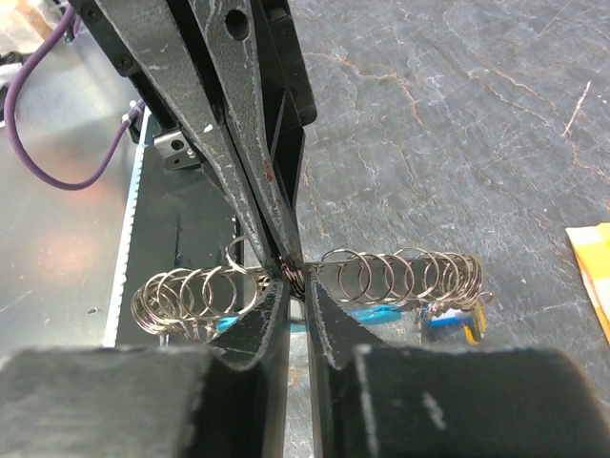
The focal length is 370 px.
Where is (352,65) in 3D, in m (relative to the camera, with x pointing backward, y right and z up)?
(-0.418, 0.055, 0.185)

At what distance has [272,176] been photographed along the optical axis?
0.125 meters

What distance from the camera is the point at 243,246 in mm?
345

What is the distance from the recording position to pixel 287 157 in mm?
164

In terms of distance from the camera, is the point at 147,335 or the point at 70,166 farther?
the point at 70,166

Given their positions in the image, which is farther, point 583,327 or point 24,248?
point 24,248

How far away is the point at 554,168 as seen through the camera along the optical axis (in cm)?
30.1

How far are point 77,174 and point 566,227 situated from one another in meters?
0.509

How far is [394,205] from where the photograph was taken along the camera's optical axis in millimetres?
323

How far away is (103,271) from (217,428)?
0.379m

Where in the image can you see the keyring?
(400, 272)

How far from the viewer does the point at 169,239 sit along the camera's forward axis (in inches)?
14.43

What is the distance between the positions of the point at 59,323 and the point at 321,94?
35.3 centimetres

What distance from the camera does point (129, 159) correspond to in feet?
1.443

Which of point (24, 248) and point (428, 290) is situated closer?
point (428, 290)

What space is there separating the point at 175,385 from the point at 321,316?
0.069m

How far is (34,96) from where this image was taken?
1.849ft

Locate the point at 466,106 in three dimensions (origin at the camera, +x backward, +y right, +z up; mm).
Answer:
(-352, 155, 117)
